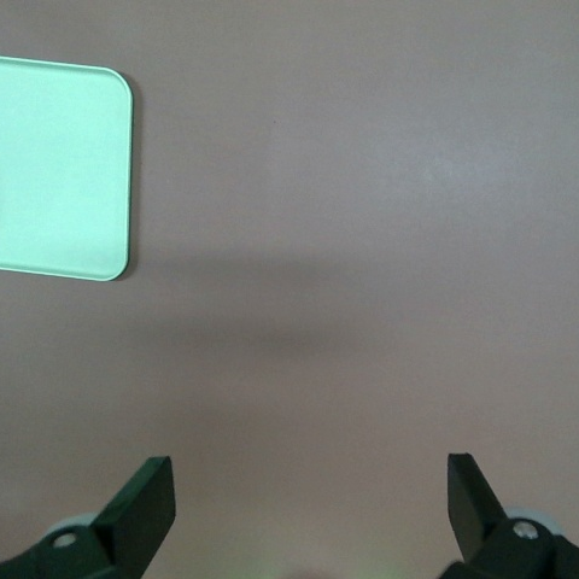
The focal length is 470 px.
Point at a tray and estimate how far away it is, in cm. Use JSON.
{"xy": [42, 129], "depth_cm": 58.7}
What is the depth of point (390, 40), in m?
0.550
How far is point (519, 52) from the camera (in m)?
0.545
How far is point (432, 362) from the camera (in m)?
0.617
